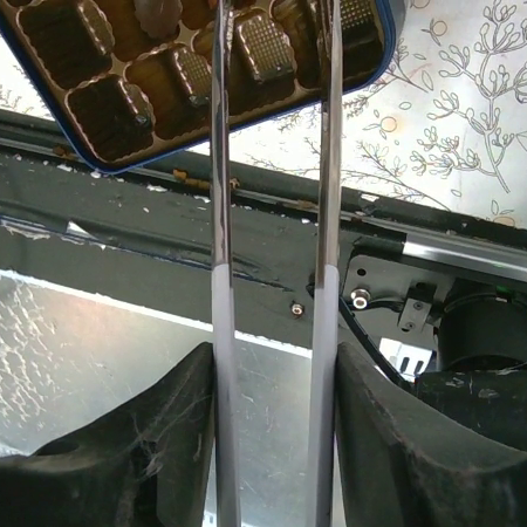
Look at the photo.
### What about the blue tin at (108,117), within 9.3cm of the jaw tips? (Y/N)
N

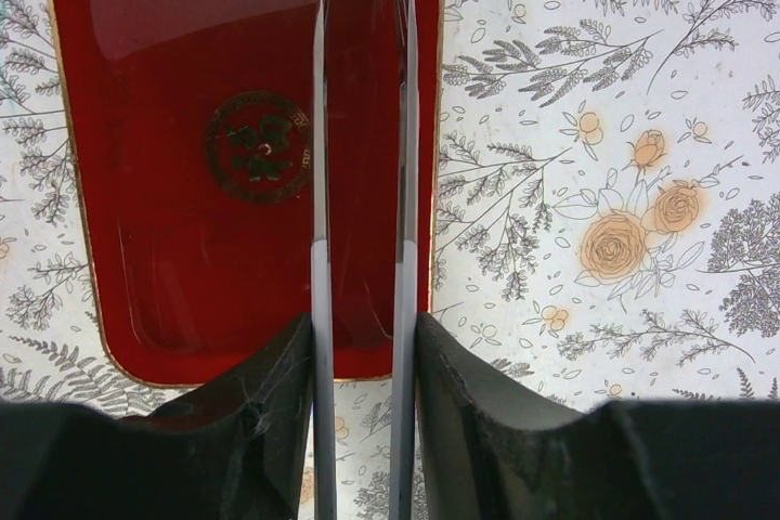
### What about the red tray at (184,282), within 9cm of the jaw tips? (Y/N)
N

